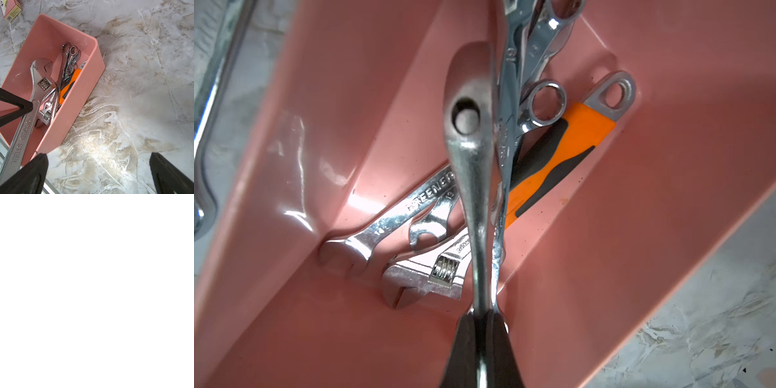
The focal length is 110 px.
Distance from the claw tips to the big silver adjustable wrench at pixel (25, 129) is estimated at 0.157 metres.
Distance from the claw tips to the salmon-pink storage box at pixel (77, 100) is estimated at 0.130 metres.
